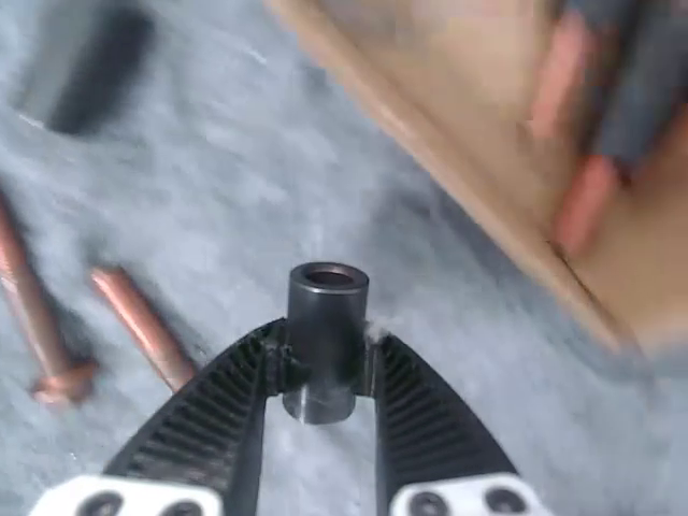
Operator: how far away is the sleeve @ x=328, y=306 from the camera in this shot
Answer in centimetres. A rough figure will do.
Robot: Approximately 10 centimetres.
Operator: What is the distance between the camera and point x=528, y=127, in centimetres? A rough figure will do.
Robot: Depth: 13 centimetres.
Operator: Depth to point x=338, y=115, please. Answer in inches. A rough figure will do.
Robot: 5 inches from the camera.
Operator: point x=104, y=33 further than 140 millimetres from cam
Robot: No
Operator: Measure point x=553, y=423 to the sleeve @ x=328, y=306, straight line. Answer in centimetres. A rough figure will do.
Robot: Looks like 11 centimetres.
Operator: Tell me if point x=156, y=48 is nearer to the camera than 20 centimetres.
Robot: Yes
